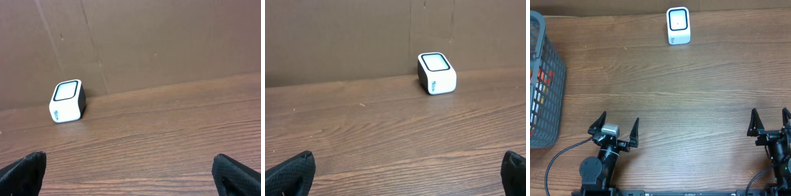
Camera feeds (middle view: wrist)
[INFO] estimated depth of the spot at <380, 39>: 0.577 m.
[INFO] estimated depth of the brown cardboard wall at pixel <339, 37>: 0.560 m.
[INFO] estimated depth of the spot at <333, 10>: 0.522 m.
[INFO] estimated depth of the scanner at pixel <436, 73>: 0.492 m.
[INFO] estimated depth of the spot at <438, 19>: 0.569 m.
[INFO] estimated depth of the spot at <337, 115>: 0.438 m.
